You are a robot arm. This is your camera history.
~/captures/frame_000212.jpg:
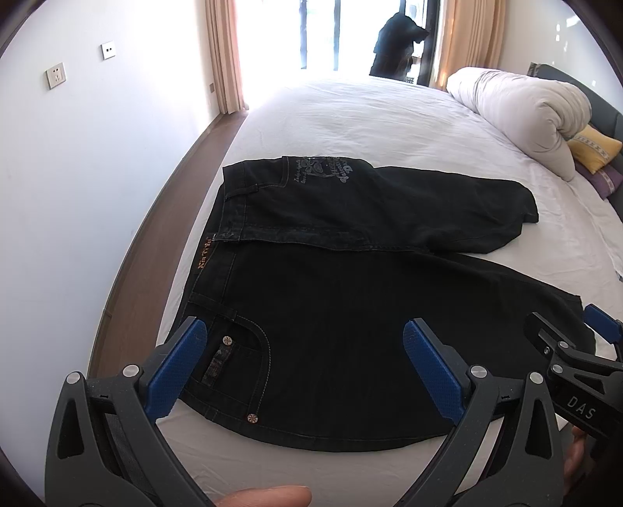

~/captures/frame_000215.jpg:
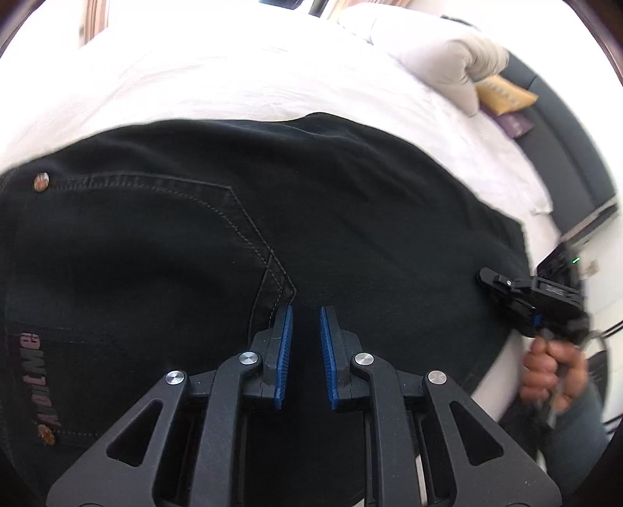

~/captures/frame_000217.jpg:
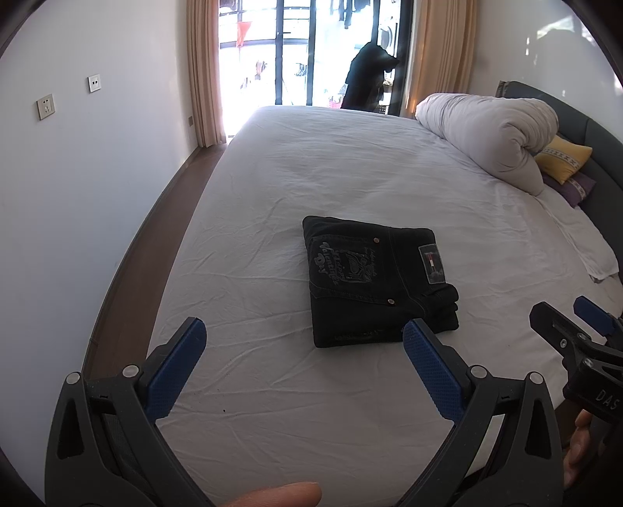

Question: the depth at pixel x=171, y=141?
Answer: About 1.433 metres

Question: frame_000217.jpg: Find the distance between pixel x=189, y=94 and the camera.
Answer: About 1.568 metres

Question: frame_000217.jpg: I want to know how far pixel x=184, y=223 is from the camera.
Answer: About 1.304 metres

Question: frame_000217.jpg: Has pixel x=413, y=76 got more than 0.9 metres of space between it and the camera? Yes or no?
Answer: Yes

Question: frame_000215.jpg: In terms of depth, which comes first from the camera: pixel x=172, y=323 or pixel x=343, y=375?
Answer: Pixel x=343, y=375

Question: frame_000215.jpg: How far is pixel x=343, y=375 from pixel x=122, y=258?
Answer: About 0.129 metres

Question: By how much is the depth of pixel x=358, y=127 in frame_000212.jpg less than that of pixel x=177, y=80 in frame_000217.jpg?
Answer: 0.782 metres

